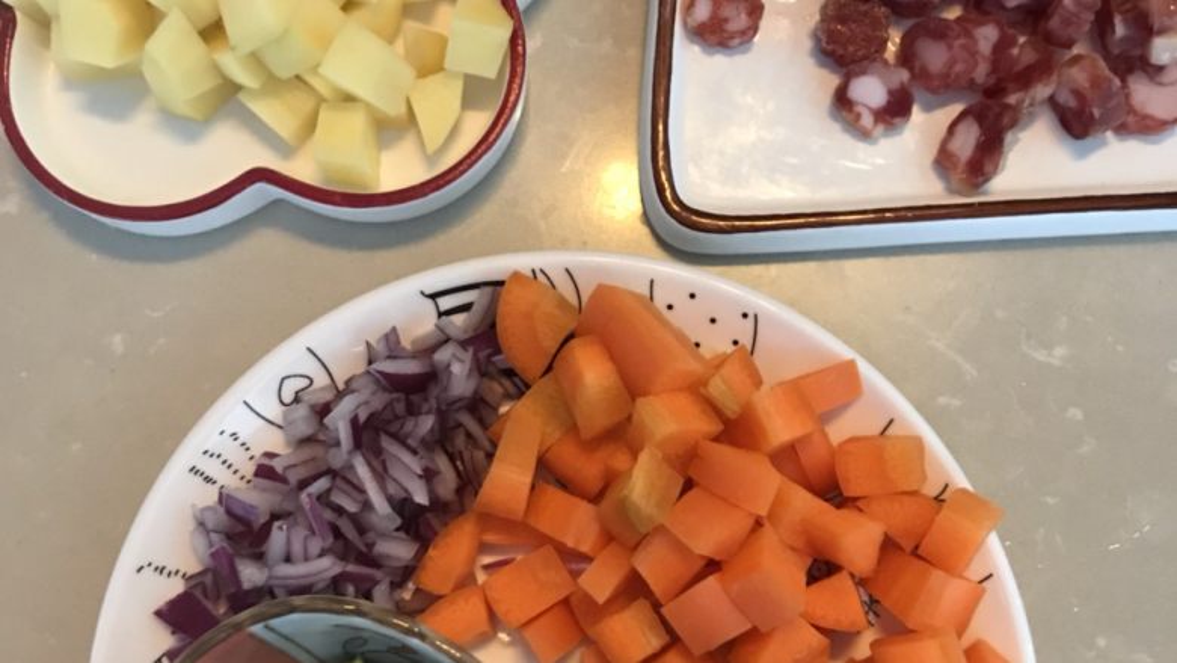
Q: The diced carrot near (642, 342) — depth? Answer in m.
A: Its depth is about 0.333 m.
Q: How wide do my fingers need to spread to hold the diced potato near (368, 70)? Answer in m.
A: 0.014 m, roughly.
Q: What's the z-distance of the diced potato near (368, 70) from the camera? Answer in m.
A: Looks like 0.360 m.
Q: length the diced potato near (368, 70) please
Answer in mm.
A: It's about 22 mm long.
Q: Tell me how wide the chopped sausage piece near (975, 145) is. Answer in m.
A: Probably around 0.014 m.
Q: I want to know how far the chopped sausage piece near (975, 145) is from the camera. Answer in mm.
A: Around 370 mm.
